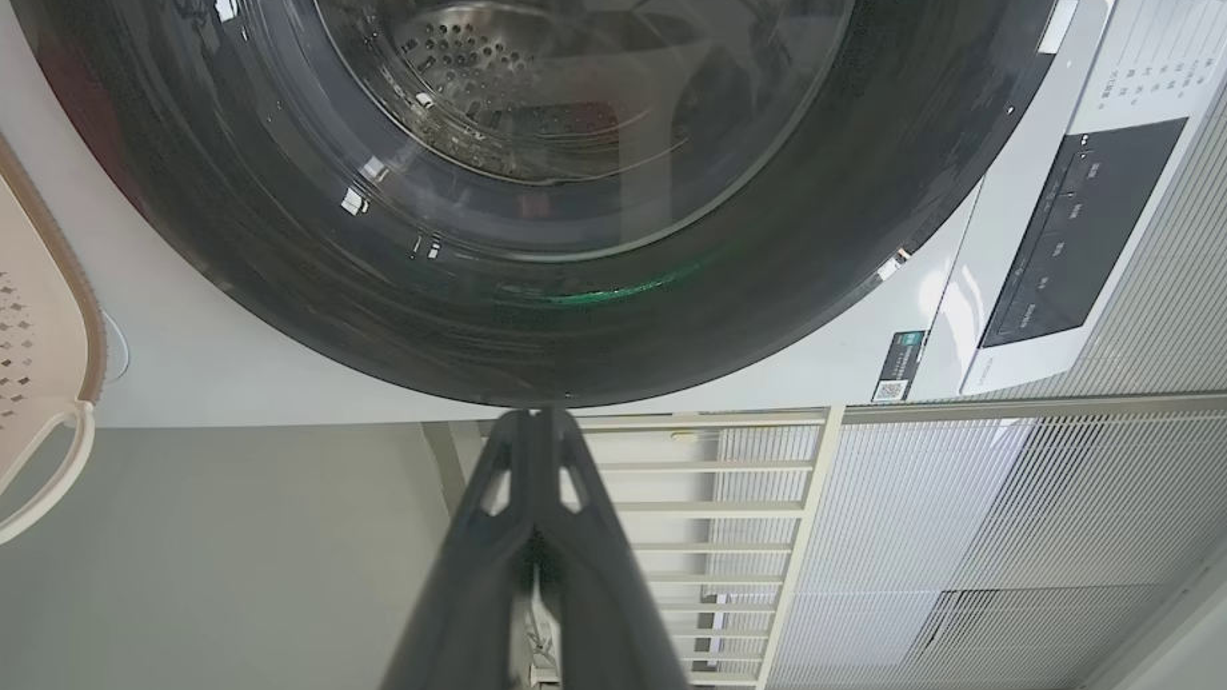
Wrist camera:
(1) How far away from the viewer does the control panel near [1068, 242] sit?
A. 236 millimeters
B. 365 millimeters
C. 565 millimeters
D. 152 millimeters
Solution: B
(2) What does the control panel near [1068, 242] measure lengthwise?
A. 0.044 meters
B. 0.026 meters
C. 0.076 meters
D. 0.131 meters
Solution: D
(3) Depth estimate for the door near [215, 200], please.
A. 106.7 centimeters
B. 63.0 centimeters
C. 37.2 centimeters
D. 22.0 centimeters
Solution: C
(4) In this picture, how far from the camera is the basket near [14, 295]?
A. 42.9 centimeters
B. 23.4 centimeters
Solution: A
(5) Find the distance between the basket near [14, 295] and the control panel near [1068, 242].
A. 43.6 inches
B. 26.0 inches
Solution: B
